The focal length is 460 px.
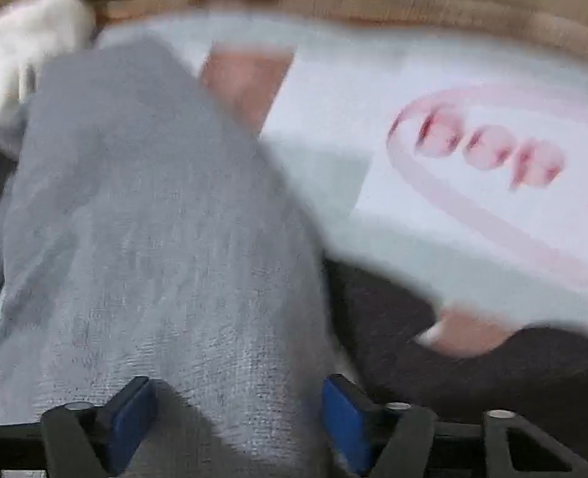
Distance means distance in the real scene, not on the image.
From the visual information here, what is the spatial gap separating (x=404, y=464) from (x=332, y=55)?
24.9 cm

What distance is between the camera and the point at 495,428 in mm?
82

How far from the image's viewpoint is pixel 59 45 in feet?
1.114

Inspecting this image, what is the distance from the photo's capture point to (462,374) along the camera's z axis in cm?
18.0

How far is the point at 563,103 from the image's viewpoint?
0.697 ft

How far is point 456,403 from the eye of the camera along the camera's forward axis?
0.173m

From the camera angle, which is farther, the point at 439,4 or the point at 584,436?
the point at 439,4

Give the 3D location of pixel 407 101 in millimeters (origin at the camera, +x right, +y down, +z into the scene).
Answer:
(64, -76, 242)

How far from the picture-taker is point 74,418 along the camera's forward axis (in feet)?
0.266

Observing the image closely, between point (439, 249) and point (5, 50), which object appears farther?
point (5, 50)

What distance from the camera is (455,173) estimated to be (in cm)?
22.1

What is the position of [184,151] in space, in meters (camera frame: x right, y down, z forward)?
(-0.052, -0.043, 0.218)

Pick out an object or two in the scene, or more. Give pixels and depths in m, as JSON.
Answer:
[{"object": "pale mat", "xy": [460, 112], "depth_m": 0.230}]

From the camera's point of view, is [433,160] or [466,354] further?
[433,160]

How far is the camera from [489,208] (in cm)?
20.9

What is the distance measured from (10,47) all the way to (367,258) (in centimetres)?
34.3

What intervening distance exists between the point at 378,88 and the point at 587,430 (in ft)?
0.663

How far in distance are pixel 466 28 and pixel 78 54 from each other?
11.29 inches
